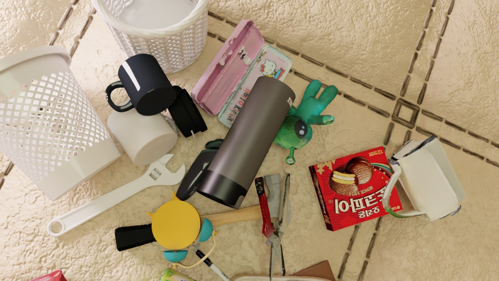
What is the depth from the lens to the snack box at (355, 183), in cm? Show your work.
Edge pixels: (316, 194), (391, 171)
Actual size across the view ~ 16.0 cm
Size in the image = sqrt((391 - 316)**2 + (194 - 171)**2) = 78 px
Focal length ~ 360 px
Distance from the camera = focal length * actual size / size in the image = 360 * 16.0 / 78 = 73.8 cm
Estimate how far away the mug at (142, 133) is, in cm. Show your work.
Edge pixels: (113, 110), (151, 163)
Actual size across the view ~ 12.1 cm
Size in the image = sqrt((151 - 113)**2 + (163 - 110)**2) = 65 px
Distance from the camera = focal length * actual size / size in the image = 360 * 12.1 / 65 = 67.0 cm
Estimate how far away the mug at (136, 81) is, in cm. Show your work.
Edge pixels: (105, 92), (176, 92)
Actual size across the view ~ 11.9 cm
Size in the image = 176 - 105 = 71 px
Distance from the camera = focal length * actual size / size in the image = 360 * 11.9 / 71 = 60.3 cm
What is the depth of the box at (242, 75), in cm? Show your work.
Edge pixels: (202, 110), (268, 44)
Actual size across the view ~ 18.8 cm
Size in the image = sqrt((268 - 202)**2 + (110 - 44)**2) = 93 px
Distance from the camera = focal length * actual size / size in the image = 360 * 18.8 / 93 = 72.8 cm
